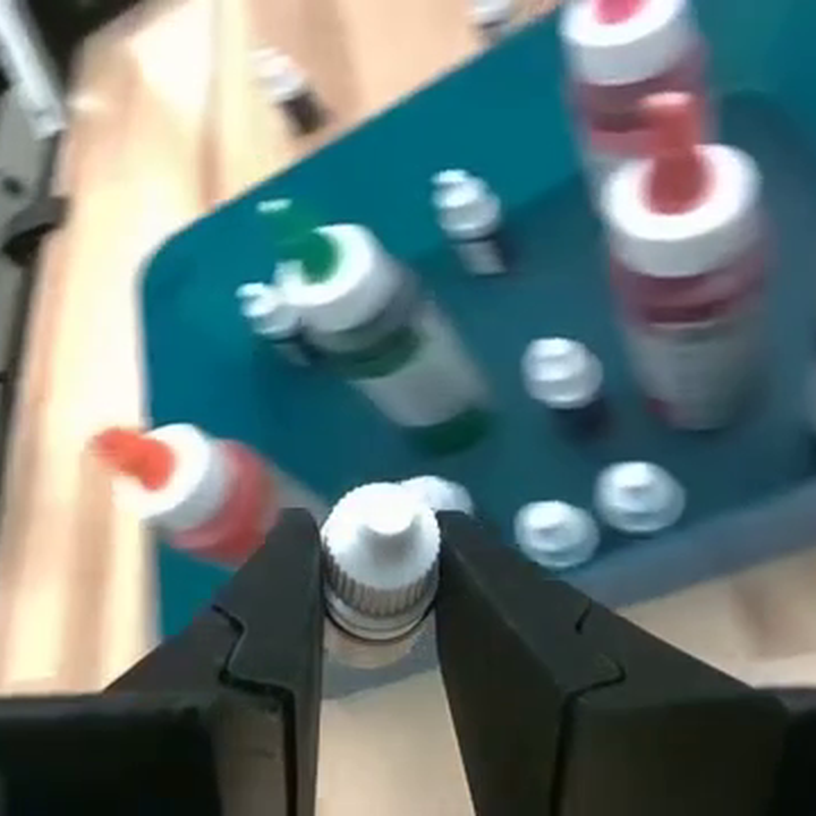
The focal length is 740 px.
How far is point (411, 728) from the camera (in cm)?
23.7
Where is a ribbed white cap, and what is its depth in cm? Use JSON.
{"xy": [379, 531], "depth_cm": 8.7}
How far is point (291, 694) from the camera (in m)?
0.061
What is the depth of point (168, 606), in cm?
22.4
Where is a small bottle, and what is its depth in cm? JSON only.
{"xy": [681, 196], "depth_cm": 15.5}
